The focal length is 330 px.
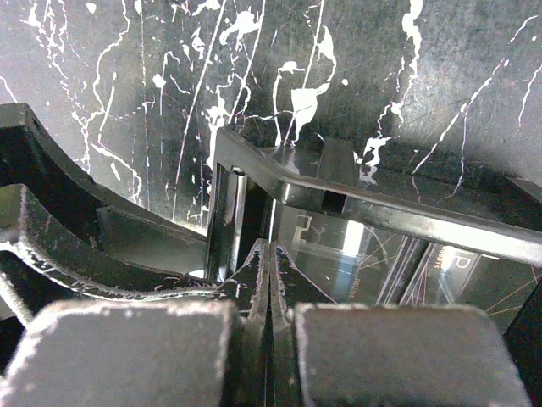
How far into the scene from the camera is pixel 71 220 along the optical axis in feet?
0.45

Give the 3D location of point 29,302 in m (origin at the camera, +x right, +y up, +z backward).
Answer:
(-0.064, -0.025, -0.086)

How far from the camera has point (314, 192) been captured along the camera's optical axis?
0.11 meters

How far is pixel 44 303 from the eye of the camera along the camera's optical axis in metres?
0.09

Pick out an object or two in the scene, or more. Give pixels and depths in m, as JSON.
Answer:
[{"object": "black card stand", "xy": [279, 174], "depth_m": 0.113}]

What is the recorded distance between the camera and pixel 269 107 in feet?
0.57

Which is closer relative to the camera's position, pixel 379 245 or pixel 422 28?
pixel 422 28

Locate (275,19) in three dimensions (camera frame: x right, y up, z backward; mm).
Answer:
(1, 89, -157)

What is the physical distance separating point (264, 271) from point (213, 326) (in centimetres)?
7.1

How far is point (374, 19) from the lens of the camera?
0.491ft

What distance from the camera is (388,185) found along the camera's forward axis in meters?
0.14

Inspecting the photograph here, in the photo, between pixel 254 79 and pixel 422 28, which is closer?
pixel 422 28

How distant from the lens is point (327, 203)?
0.361ft

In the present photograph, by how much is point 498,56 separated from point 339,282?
14.2 centimetres

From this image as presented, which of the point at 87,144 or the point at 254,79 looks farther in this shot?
the point at 87,144

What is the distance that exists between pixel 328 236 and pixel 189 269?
82 mm

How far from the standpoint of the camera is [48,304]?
96mm

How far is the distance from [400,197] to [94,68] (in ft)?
0.57
